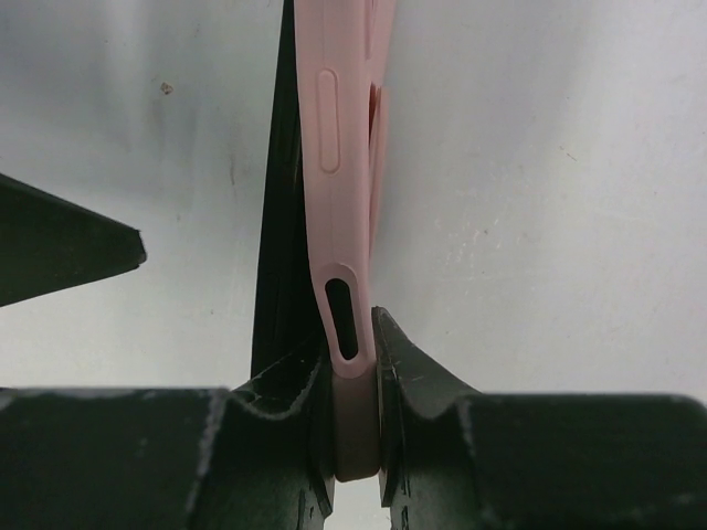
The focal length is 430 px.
1. Say whether the point at [391, 363] sits closer to the lens than the point at [450, 282] does.
Yes.
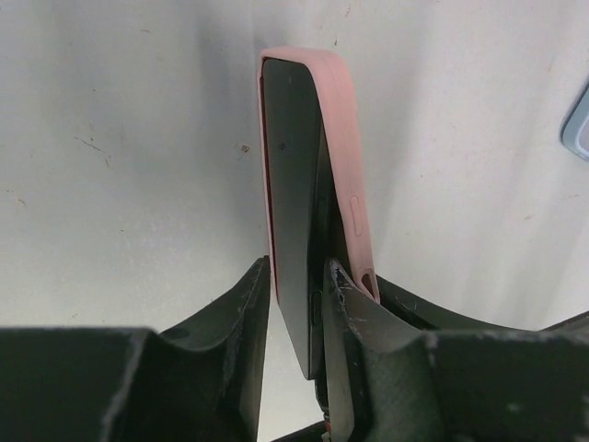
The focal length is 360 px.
2. Say whether the point at [155, 215] sits closer to the lens than the point at [259, 330] does.
No.
